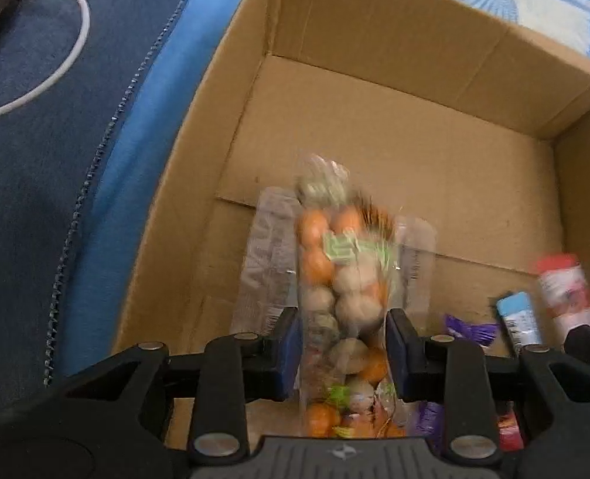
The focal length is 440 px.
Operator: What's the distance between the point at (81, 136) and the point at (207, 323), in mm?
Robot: 136 mm
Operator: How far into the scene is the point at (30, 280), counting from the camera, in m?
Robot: 0.213 m
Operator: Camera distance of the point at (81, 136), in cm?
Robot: 23.7 cm
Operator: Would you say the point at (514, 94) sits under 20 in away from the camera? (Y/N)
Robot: Y
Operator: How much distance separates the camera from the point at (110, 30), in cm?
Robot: 23.5 cm
